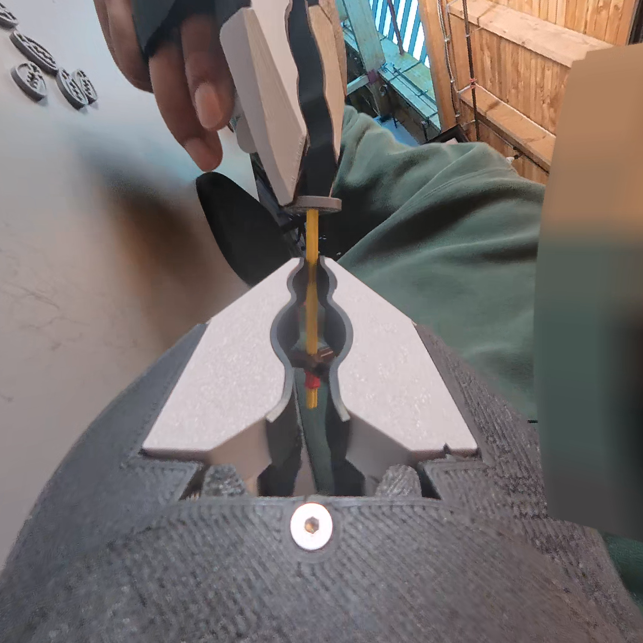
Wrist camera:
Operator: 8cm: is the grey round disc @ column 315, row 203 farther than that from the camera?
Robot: yes
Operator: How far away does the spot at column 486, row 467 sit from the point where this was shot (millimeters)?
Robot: about 65mm
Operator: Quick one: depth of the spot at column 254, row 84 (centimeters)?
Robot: about 11.3cm
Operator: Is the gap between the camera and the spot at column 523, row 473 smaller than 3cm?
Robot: no
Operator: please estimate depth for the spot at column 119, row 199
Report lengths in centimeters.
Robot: about 19.5cm
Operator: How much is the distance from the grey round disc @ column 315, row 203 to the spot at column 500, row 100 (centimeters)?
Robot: about 618.8cm
